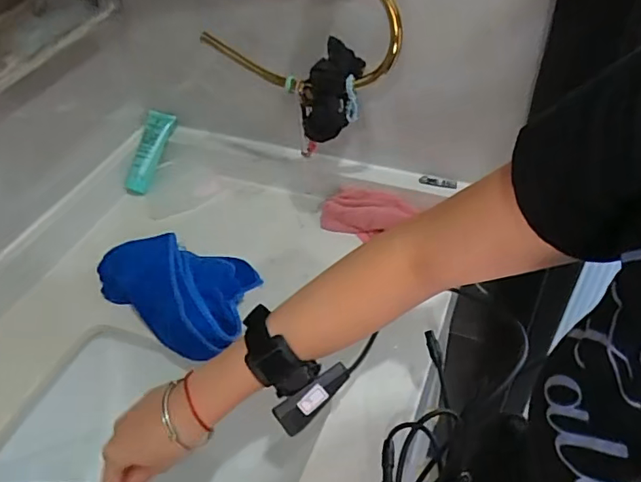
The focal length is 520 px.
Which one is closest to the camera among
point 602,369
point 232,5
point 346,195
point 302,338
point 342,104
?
point 602,369

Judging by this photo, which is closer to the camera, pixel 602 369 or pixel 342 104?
pixel 602 369

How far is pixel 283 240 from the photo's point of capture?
0.693 m

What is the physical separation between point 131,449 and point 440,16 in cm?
49.7

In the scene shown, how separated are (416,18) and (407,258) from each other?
0.293 m

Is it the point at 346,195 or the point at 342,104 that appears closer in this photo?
the point at 342,104

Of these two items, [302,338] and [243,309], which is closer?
[302,338]

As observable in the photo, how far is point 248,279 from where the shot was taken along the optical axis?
2.077ft

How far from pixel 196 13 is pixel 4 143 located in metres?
0.301

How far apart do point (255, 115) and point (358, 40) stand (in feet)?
0.672

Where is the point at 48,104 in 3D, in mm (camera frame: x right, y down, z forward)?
(-343, -173, 713)

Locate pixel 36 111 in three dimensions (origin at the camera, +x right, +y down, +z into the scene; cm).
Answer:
(-35.8, -16.4, 71.1)

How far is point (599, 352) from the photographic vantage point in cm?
21.0

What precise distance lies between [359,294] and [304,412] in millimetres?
114

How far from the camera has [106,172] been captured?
75.8cm

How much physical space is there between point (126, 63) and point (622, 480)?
0.705 meters

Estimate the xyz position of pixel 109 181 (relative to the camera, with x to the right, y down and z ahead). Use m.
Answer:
(-0.289, -0.081, 0.761)

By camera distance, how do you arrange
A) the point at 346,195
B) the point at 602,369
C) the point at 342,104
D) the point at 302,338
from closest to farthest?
the point at 602,369
the point at 302,338
the point at 342,104
the point at 346,195

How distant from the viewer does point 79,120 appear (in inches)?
29.30

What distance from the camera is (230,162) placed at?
29.46 inches

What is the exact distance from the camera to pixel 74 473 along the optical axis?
0.611m

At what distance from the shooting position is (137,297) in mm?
604

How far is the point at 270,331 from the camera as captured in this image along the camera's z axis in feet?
1.381
